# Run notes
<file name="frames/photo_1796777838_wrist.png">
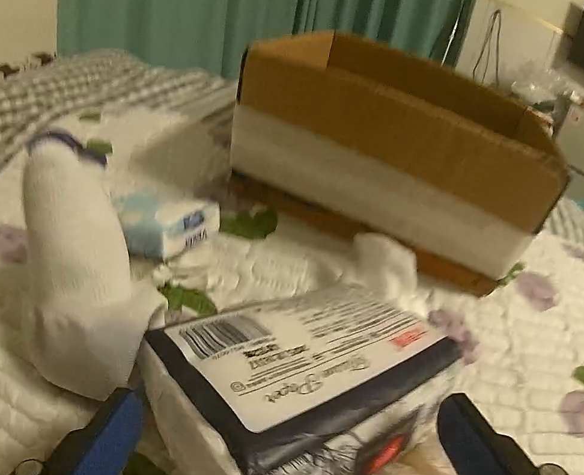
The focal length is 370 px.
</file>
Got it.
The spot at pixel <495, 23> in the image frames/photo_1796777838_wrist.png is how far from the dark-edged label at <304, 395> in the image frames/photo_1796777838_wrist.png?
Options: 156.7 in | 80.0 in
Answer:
80.0 in
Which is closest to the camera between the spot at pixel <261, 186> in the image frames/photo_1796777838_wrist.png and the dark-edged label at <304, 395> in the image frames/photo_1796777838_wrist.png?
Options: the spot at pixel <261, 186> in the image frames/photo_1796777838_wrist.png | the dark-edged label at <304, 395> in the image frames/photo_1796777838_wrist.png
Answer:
the dark-edged label at <304, 395> in the image frames/photo_1796777838_wrist.png
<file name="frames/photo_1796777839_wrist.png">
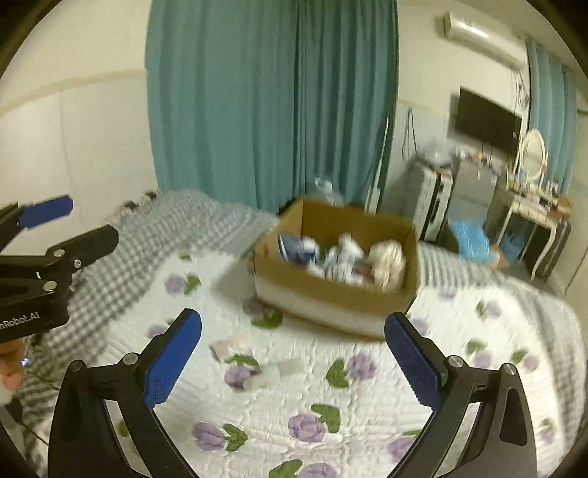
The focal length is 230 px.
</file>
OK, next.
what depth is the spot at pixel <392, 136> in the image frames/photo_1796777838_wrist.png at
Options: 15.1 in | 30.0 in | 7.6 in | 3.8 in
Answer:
7.6 in
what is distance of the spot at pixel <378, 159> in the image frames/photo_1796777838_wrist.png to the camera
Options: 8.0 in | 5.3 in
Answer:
8.0 in
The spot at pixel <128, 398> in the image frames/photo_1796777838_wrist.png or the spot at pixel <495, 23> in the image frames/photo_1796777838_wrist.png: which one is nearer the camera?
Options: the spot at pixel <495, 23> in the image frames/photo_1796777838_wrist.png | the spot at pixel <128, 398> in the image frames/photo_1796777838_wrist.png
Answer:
the spot at pixel <128, 398> in the image frames/photo_1796777838_wrist.png
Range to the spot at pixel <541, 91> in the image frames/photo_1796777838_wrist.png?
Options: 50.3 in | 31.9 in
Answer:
50.3 in
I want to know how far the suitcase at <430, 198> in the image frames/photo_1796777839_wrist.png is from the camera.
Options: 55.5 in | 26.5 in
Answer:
55.5 in
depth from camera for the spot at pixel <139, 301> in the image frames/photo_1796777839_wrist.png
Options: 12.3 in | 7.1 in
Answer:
12.3 in
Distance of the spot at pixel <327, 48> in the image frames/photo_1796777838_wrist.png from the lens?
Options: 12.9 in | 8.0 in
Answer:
12.9 in
